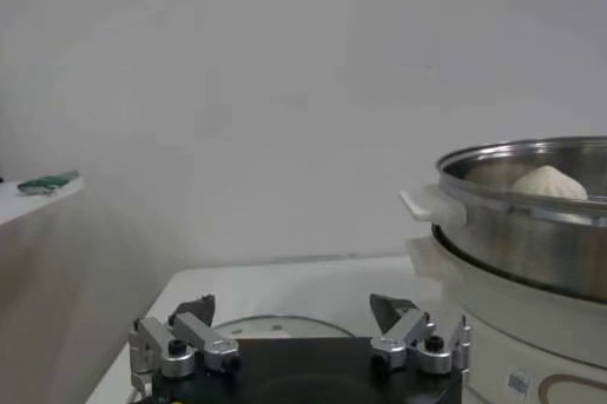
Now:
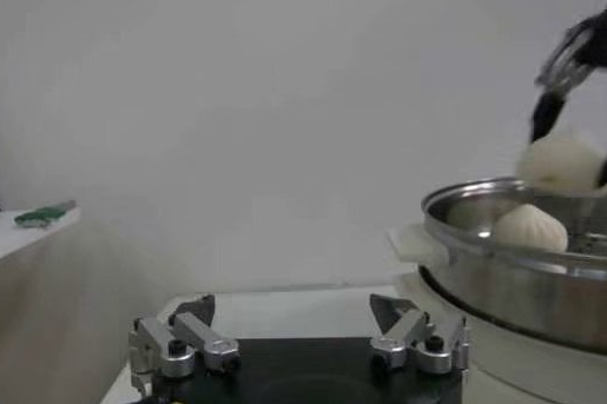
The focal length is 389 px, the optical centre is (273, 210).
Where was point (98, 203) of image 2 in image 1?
[102, 174]
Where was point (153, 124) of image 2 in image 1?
[157, 92]
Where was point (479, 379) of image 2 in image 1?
[495, 340]
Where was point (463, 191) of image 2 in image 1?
[480, 154]
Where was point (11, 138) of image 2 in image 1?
[12, 108]
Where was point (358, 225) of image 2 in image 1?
[367, 196]
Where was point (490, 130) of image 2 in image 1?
[505, 96]
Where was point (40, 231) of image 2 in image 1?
[44, 198]
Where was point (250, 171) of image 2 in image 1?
[256, 140]
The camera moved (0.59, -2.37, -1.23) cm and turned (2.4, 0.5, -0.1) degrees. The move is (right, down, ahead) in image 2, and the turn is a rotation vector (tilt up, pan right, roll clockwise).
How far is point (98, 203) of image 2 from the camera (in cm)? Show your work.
Match in image 1: (102, 174)
Lens distortion: small
With the camera's turn undone = (102, 174) rotated by (-2.4, -0.5, 0.1) degrees = (99, 190)
Disparity in y = 190 - 203 = -13 px
Pixels from centre = 190 - 210 = -20 px
Depth = (focal length · move down - pixels from centre · move ahead) / disparity = (389 · (-2.37) - (-20) · (-1.23)) / (-13) = (-921.93 - 24.6) / (-13) = -946.53 / (-13) = 72.8 cm
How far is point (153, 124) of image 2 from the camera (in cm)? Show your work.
Match in image 1: (157, 92)
Lens distortion: small
With the camera's turn undone = (157, 92) rotated by (-2.4, -0.5, 0.1) degrees = (155, 109)
Disparity in y = 109 - 124 = -15 px
Pixels from centre = 109 - 210 = -101 px
Depth = (focal length · move down - pixels from centre · move ahead) / disparity = (389 · (-2.37) - (-101) · (-1.23)) / (-15) = (-921.93 - 124.23) / (-15) = -1046.16 / (-15) = 69.7 cm
